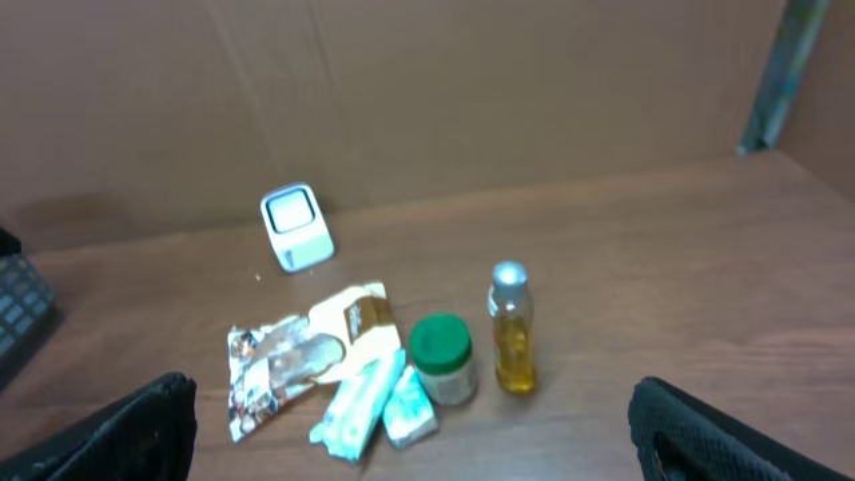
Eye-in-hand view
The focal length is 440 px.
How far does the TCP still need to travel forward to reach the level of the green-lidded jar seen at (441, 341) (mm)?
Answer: 296 millimetres.
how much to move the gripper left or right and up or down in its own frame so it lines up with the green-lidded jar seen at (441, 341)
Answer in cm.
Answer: Right by 1.7 centimetres, down by 21.4 centimetres.
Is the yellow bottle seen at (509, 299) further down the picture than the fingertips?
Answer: No.
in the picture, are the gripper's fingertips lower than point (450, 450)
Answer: No.
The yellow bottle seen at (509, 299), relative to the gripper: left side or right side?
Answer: Right.
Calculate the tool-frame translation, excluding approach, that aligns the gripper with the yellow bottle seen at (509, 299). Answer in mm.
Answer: Right by 78 millimetres, down by 149 millimetres.
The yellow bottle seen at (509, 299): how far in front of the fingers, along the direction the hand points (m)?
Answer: 0.274 metres.
